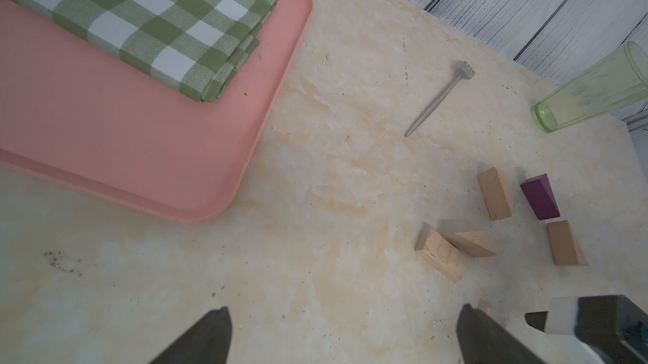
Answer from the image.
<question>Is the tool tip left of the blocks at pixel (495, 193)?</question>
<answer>Yes</answer>
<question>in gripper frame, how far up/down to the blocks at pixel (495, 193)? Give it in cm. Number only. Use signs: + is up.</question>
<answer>-8.2</answer>
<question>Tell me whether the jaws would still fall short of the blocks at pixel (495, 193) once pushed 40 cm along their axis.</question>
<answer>No</answer>
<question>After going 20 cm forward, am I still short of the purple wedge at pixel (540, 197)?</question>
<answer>Yes</answer>
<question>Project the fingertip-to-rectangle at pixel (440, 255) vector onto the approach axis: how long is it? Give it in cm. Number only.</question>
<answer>14.1</answer>
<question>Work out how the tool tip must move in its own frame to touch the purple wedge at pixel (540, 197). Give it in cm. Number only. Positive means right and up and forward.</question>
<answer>[+30.3, -10.3, +23.9]</answer>
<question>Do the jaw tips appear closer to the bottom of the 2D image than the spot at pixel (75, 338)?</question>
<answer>No</answer>
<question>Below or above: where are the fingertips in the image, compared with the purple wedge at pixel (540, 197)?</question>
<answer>Below</answer>
